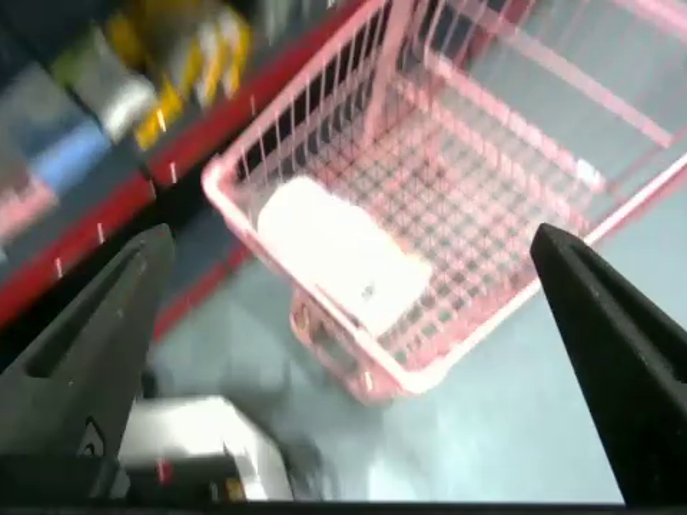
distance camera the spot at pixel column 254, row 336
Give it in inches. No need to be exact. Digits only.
46
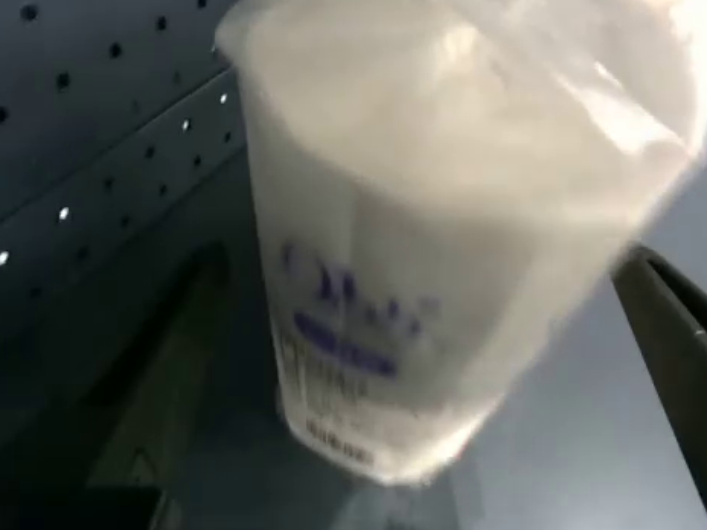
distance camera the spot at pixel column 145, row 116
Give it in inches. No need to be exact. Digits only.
9
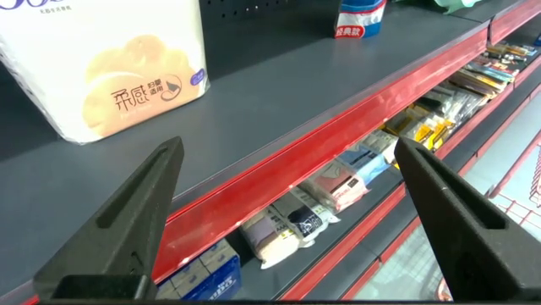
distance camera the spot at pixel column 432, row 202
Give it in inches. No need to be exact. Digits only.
4
